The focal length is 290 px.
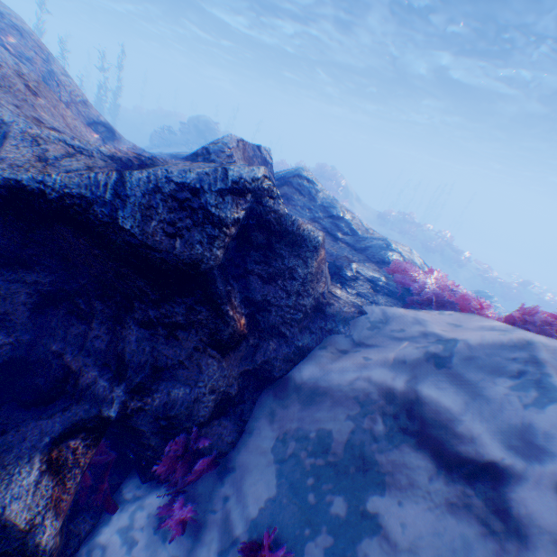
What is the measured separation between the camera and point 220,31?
93.3ft

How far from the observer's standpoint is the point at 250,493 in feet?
10.3

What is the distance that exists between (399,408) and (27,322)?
13.8 feet

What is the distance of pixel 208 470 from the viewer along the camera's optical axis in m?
3.28

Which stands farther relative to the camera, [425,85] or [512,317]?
[425,85]

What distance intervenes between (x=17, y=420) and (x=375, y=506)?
356cm

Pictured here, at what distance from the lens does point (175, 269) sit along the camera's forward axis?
2898 millimetres

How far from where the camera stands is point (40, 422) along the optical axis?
2.71 meters

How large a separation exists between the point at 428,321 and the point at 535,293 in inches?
962

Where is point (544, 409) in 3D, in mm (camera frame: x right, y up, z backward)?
(2576, -1269, -2816)

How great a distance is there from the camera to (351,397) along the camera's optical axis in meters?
3.50

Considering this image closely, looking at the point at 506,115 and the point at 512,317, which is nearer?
the point at 512,317

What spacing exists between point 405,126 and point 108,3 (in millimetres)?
38413

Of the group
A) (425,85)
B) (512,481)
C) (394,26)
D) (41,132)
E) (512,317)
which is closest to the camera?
(512,481)

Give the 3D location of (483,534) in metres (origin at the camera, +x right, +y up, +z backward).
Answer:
(1.74, -2.17, -2.46)

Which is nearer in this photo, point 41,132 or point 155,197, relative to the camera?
point 155,197

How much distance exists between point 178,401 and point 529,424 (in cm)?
351

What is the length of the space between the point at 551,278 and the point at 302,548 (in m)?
71.2

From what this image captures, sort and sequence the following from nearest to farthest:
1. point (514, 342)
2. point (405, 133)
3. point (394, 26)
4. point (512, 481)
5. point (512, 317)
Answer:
1. point (512, 481)
2. point (514, 342)
3. point (512, 317)
4. point (394, 26)
5. point (405, 133)

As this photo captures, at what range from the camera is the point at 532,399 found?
2912 millimetres

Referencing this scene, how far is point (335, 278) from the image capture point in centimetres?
519

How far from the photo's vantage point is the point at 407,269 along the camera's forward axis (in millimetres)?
5799

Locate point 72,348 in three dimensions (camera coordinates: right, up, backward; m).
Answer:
(-2.28, -0.77, -3.16)
